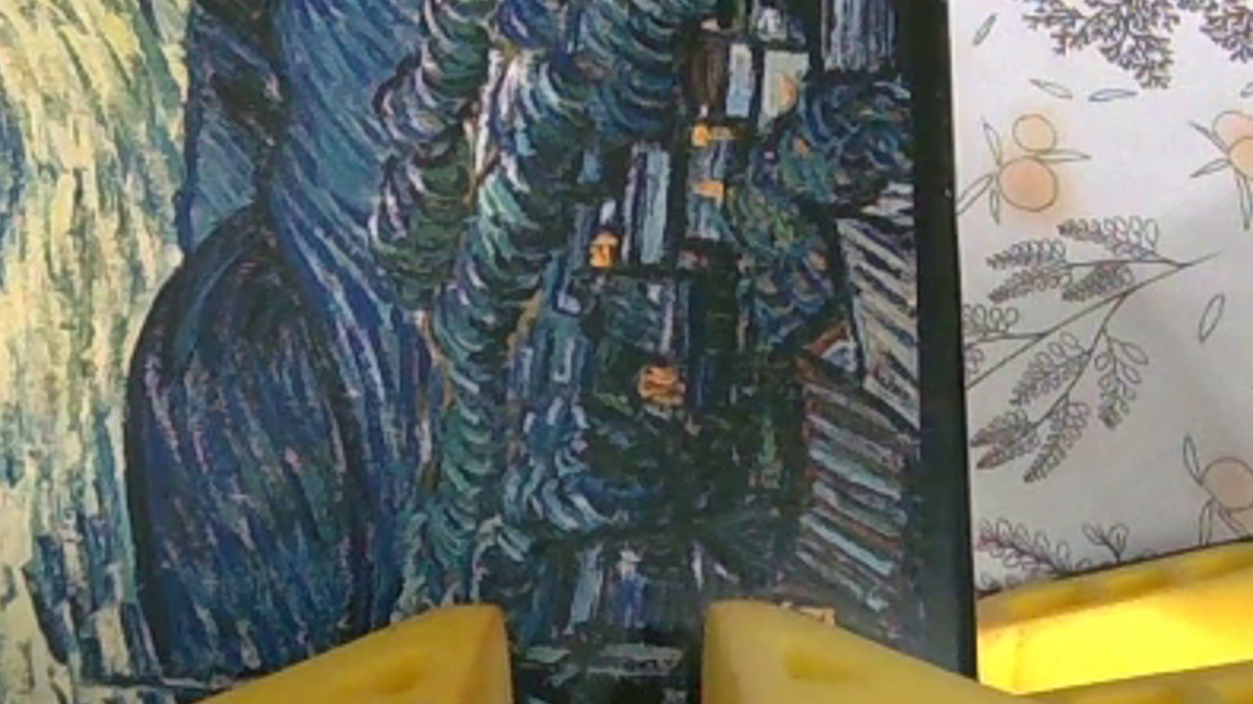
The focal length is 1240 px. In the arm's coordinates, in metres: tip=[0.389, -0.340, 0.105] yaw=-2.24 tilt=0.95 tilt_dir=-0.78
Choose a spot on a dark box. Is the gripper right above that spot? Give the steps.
Dark box: at (350, 153)
Going straight down, the gripper lands at: (603, 672)
Error right in the picture ≈ -0.023 m
Error up in the picture ≈ 0.045 m
Picture right, in the arm's axes = (cos(yaw), sin(yaw)) = (cos(-2.24), sin(-2.24)) = (-0.620, -0.784)
Picture up, in the arm's axes = (-sin(yaw), cos(yaw)) = (0.784, -0.620)
Move = error right × picture right + error up × picture up = -0.023 × (-0.620, -0.784) + 0.045 × (0.784, -0.620) = (0.050, -0.010) m
Target = tip + move = (0.389, -0.340) + (0.050, -0.010) = (0.439, -0.350) m
Length of the move = √(0.050² + (-0.010)²) = 0.051 m
Lined up (within 0.02 m)? 0.051 ≥ 0.02, so no
